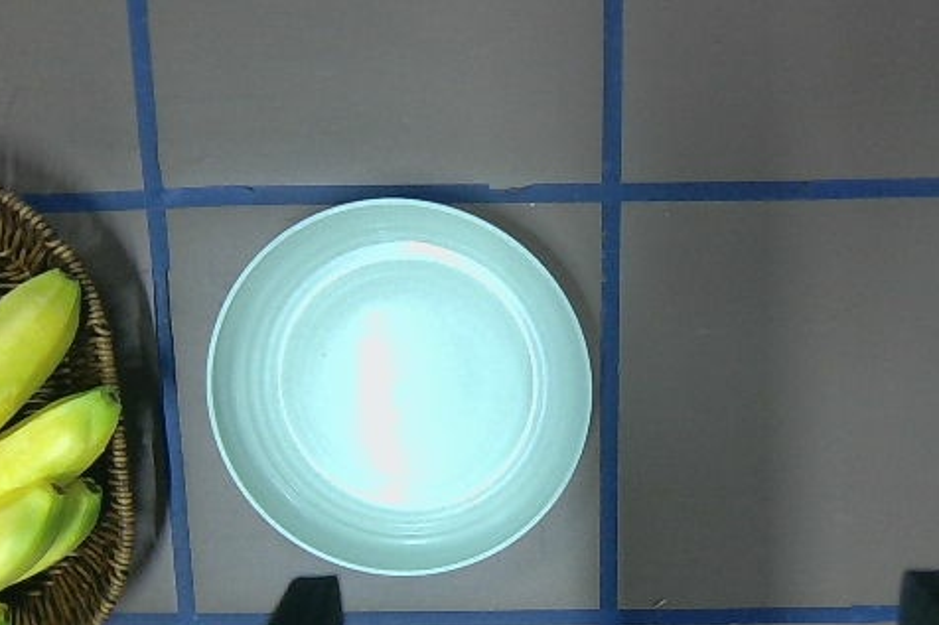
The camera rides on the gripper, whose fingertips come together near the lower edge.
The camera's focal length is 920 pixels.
The plate at (403, 383) lies to the gripper's left.
The approach depth from the fingertips to the plate at (403, 383) is about 33.2 cm.
